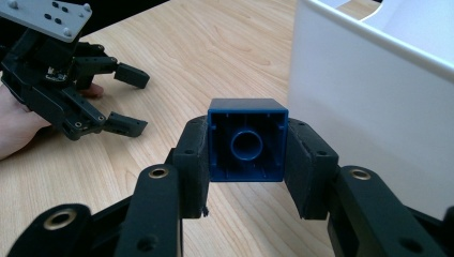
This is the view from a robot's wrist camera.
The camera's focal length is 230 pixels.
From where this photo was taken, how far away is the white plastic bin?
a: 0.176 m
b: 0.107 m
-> b
